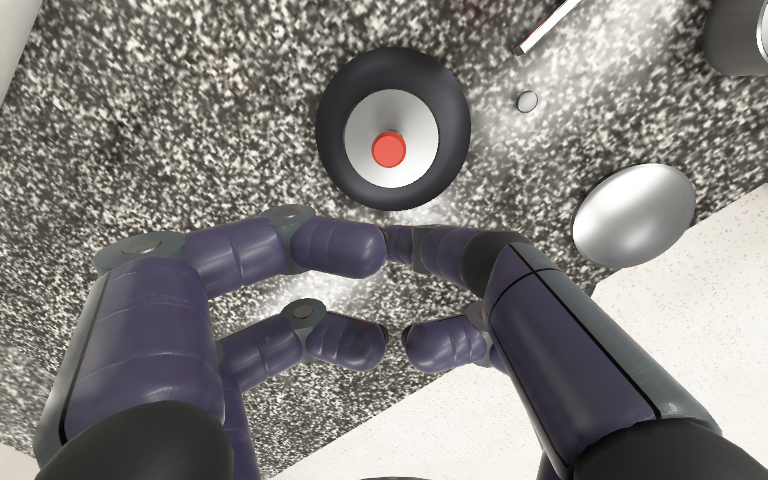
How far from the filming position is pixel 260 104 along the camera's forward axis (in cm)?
37.4

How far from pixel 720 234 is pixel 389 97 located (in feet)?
6.05

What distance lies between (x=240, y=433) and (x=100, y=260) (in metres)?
0.06

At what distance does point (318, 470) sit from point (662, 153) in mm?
2833

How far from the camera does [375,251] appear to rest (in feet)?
0.31

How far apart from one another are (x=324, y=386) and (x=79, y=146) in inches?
21.18

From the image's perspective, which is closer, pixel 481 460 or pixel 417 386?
pixel 417 386

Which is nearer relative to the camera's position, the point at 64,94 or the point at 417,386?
the point at 64,94

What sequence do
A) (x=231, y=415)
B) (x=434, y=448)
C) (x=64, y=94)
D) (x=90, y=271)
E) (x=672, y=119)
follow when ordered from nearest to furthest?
1. (x=231, y=415)
2. (x=672, y=119)
3. (x=64, y=94)
4. (x=90, y=271)
5. (x=434, y=448)

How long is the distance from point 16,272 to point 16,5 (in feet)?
1.38

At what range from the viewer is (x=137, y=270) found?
70 millimetres

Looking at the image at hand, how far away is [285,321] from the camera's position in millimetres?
119

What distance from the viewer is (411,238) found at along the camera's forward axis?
0.13 metres

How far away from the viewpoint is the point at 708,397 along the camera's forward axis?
1776 millimetres

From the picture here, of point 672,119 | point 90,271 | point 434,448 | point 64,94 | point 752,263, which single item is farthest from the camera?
point 434,448

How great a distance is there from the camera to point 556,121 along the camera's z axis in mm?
364

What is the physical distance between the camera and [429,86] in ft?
1.09

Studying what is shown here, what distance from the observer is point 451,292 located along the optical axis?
0.48 meters

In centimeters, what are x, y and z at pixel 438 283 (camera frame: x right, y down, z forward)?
(8.5, 6.8, 47.0)

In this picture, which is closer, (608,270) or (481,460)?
(608,270)

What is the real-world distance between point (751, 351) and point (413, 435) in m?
1.98

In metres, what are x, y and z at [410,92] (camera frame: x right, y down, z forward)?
(0.028, -0.154, 0.313)

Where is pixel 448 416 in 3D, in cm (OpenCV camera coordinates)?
(42.4, 115.9, 197.0)
